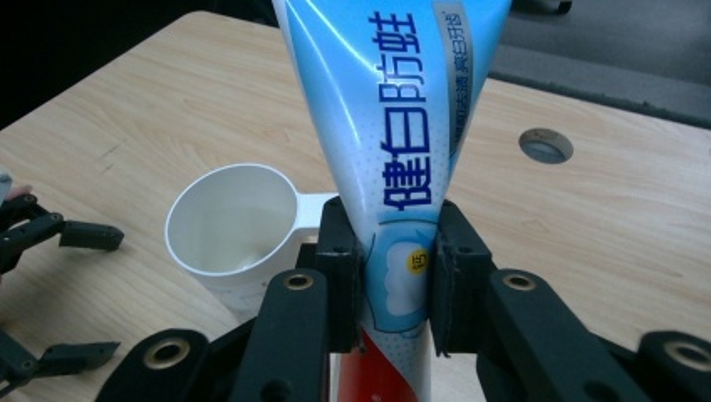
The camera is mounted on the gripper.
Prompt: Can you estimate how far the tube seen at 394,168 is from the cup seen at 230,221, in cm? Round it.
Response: Roughly 19 centimetres in a straight line.

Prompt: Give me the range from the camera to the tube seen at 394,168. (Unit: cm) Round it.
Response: About 8 centimetres.

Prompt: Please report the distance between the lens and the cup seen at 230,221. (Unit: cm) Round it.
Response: 25 centimetres, roughly.

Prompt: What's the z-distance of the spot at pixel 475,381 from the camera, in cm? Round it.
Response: 23 centimetres.

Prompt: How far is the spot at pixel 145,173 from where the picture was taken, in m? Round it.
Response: The camera is 0.36 metres from the spot at pixel 145,173.

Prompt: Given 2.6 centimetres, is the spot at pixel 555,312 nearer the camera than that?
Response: No

